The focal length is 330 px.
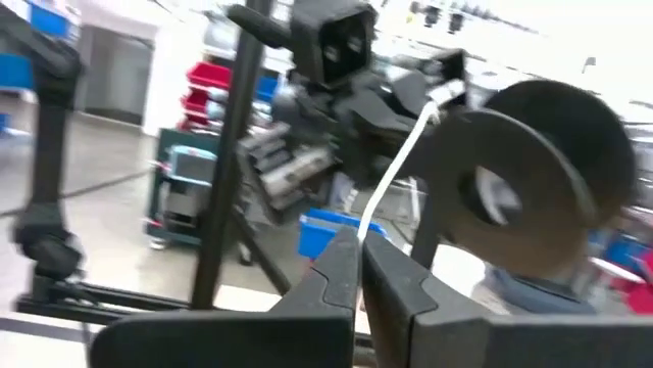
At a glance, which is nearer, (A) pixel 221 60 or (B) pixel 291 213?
(B) pixel 291 213

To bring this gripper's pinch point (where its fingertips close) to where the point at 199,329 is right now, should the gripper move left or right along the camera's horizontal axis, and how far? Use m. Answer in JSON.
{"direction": "left", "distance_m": 0.024}

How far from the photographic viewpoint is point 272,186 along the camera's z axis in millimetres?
195

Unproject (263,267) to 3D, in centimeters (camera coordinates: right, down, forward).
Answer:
(-10.3, 13.0, 52.7)

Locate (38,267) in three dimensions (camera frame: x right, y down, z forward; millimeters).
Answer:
(-444, 124, 501)

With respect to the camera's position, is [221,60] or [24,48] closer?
[24,48]

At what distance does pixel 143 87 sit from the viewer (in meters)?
5.243

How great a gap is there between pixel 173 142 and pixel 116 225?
92.4cm

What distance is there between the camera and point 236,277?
2.222 m

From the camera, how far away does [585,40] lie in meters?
3.958

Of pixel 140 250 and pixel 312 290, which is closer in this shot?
pixel 312 290

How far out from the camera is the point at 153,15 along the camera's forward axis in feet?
16.241

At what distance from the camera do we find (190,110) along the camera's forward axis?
3770 millimetres

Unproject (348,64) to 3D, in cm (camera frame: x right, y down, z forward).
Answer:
(1.4, -8.2, 22.5)

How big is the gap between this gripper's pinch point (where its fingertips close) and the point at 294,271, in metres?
2.443

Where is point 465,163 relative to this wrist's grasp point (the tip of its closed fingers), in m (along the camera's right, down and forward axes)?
(0.043, -0.027, 0.018)

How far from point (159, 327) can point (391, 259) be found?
5.7 cm

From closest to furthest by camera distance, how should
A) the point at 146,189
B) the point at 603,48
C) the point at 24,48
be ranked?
the point at 24,48 < the point at 146,189 < the point at 603,48

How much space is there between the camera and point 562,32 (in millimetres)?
3983

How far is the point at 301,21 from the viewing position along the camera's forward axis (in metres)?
0.206

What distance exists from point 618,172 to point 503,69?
191.19 inches

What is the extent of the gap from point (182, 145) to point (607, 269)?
2707mm

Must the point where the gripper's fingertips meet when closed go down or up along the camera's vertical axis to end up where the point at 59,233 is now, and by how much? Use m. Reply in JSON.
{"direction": "down", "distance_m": 0.056}

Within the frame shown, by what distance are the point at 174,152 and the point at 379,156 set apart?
7.254 feet

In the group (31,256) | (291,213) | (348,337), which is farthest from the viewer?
(31,256)

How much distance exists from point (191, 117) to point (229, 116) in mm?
3662

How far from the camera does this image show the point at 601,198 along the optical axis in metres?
0.110
